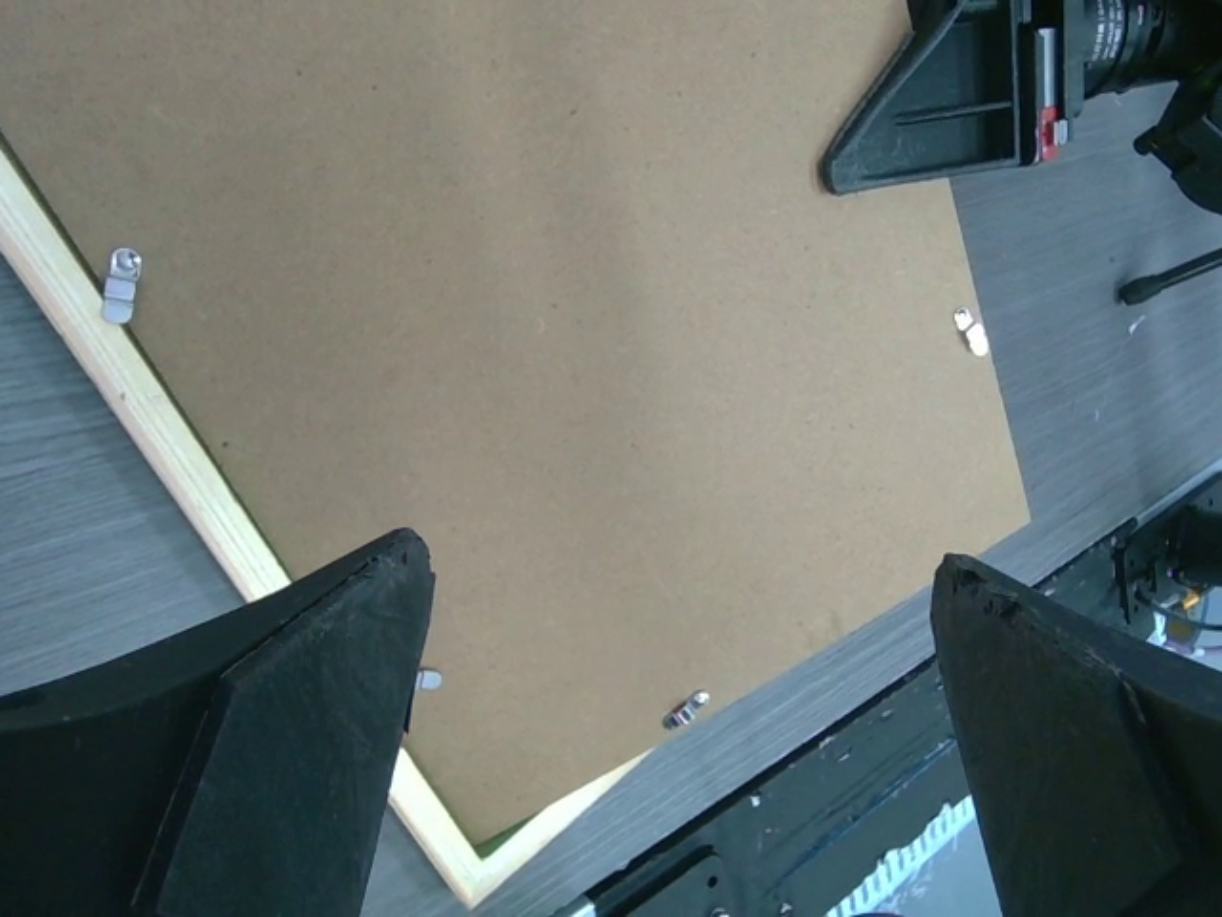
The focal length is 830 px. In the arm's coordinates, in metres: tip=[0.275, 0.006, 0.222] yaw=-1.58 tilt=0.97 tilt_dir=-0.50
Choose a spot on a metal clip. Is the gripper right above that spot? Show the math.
Metal clip: pixel (121, 285)
Going straight down, the gripper lands at: (402, 487)
Gap right in the picture ≈ -0.084 m
Gap up in the picture ≈ 0.068 m
Picture right, in the arm's axes = (cos(yaw), sin(yaw)) = (cos(-1.58), sin(-1.58)) = (-0.009, -1.000)
Picture up, in the arm's axes = (-sin(yaw), cos(yaw)) = (1.000, -0.009)
Move = gap right × picture right + gap up × picture up = -0.084 × (-0.009, -1.000) + 0.068 × (1.000, -0.009) = (0.069, 0.083) m
Target = tip + move = (0.275, 0.006) + (0.069, 0.083) = (0.344, 0.089) m
Distance to move = √(0.069² + 0.083²) = 0.108 m
Lined up (within 0.02 m)? 0.108 ≥ 0.02, so no
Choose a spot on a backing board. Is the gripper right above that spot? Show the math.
Backing board: pixel (531, 329)
Going straight down, the gripper lands at: (402, 487)
Gap right in the picture ≈ 0.044 m
Gap up in the picture ≈ 0.059 m
Picture right, in the arm's axes = (cos(yaw), sin(yaw)) = (cos(-1.58), sin(-1.58)) = (-0.009, -1.000)
Picture up, in the arm's axes = (-sin(yaw), cos(yaw)) = (1.000, -0.009)
Move = gap right × picture right + gap up × picture up = 0.044 × (-0.009, -1.000) + 0.059 × (1.000, -0.009) = (0.059, -0.045) m
Target = tip + move = (0.275, 0.006) + (0.059, -0.045) = (0.334, -0.039) m
Distance to move = √(0.059² + (-0.045)²) = 0.074 m
Lined up (within 0.02 m)? 0.074 ≥ 0.02, so no
